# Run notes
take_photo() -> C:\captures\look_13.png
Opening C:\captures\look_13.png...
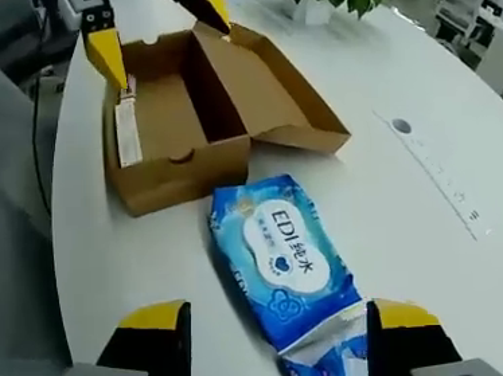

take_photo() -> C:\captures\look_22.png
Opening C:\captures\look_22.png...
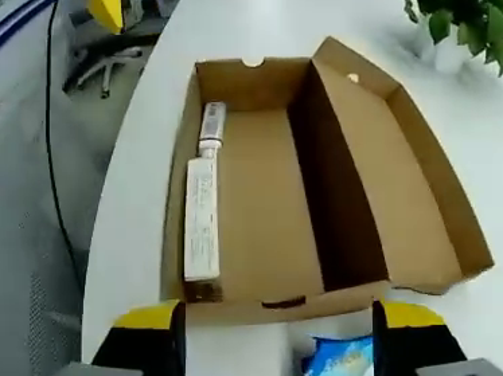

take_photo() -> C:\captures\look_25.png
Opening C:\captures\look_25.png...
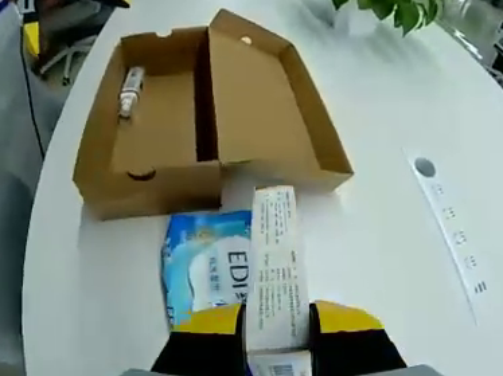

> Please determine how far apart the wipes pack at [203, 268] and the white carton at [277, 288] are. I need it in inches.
about 5.7 in
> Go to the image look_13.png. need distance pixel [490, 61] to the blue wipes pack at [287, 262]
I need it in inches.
about 124.6 in
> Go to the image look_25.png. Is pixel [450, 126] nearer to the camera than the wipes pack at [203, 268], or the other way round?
the wipes pack at [203, 268]
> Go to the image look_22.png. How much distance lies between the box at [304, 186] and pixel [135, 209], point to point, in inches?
about 7.9 in
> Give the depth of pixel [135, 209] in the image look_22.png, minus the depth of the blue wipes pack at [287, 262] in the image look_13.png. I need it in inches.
1.7 in
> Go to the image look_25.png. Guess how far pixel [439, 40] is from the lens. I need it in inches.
about 27.9 in
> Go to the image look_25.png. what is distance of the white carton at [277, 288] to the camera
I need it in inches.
about 4.8 in
